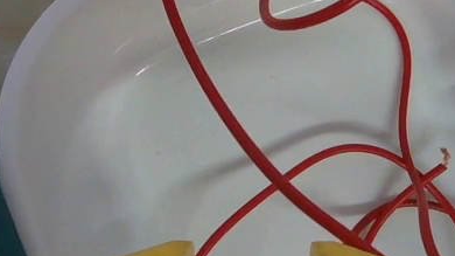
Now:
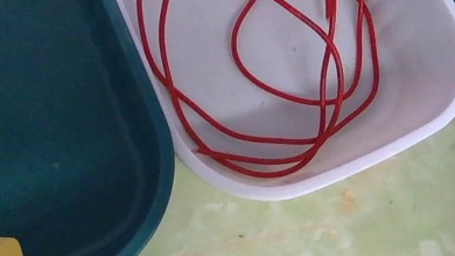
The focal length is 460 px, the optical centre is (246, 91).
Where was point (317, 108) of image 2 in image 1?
out of view
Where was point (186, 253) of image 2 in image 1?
out of view
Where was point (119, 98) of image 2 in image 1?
out of view
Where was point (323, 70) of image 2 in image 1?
out of view
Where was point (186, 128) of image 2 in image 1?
out of view
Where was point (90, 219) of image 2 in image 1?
out of view
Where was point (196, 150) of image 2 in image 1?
out of view
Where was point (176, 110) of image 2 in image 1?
out of view
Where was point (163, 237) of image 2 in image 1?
out of view
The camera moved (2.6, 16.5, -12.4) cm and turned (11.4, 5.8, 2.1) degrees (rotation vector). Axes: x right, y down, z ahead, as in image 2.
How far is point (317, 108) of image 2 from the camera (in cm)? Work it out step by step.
In image 1: out of view, so can't triangulate
Depth: about 27.5 cm
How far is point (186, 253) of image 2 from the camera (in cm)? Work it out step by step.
In image 1: out of view, so can't triangulate
Depth: about 24.1 cm
